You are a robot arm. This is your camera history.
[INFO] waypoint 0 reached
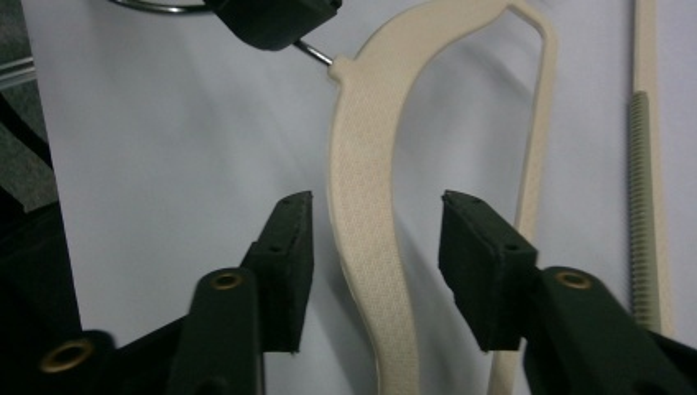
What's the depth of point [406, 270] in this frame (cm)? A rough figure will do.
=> 12
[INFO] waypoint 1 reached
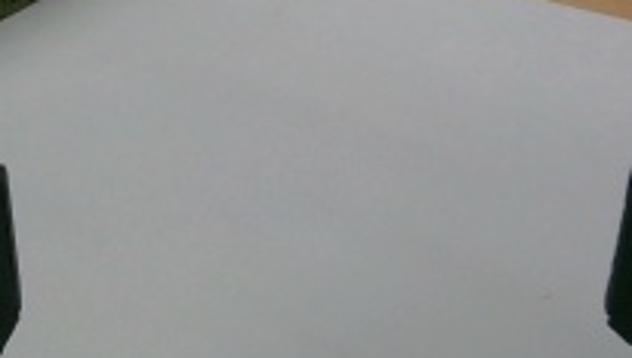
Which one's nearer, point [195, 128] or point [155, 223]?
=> point [155, 223]
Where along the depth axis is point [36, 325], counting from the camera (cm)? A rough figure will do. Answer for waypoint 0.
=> 22
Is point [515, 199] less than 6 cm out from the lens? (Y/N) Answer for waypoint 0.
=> N.
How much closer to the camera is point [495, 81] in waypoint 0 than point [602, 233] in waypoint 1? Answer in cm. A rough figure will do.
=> 13
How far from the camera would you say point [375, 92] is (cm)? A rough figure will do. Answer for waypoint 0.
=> 10
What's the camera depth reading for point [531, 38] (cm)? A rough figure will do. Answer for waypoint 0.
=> 17
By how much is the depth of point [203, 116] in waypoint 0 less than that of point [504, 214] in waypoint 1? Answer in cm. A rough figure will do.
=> 16
